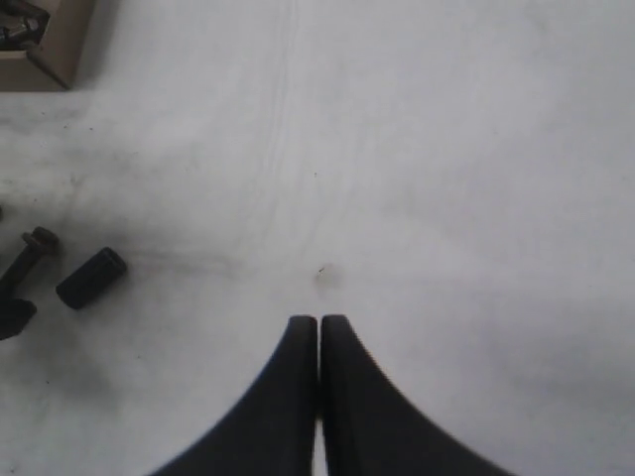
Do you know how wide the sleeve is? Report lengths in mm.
about 19 millimetres

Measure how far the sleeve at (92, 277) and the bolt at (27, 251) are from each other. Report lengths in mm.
about 47 millimetres

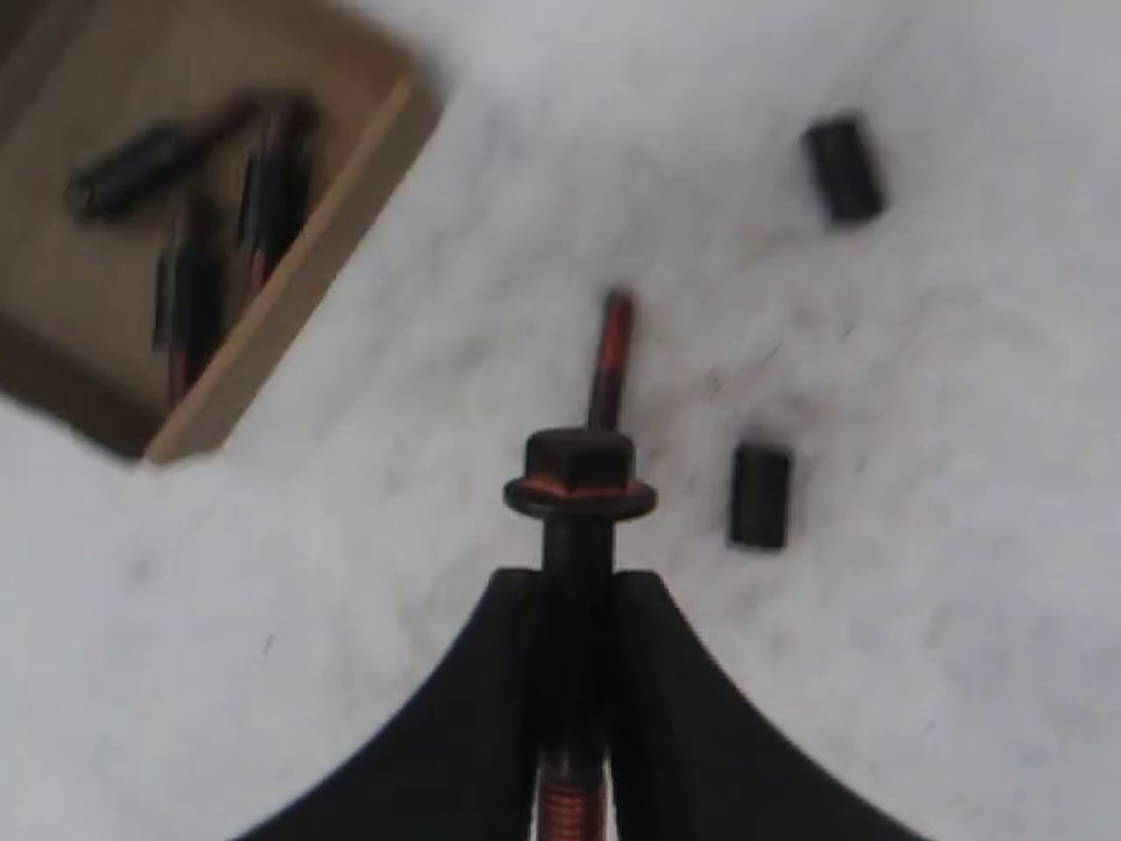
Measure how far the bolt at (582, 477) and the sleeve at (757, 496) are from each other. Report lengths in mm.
about 170 millimetres

